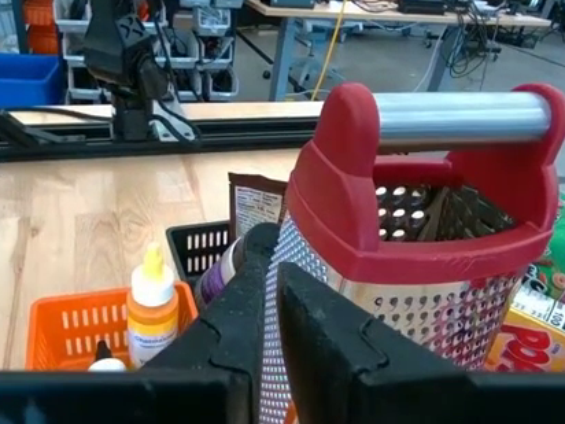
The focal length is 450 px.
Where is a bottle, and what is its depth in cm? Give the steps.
Pixel: (154, 299)
Endpoints: (126, 305), (178, 304)
Span in the image = √((178 − 126)² + (305 − 304)²) = 52 px
Real span ≈ 3.4 cm
Distance = focal length × real span / span in the image = 450 × 3.4 / 52 = 29.4 cm
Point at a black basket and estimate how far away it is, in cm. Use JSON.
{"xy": [196, 240], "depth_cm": 40.8}
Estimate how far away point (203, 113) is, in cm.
72.4
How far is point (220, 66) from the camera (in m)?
2.165
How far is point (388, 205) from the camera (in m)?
0.271
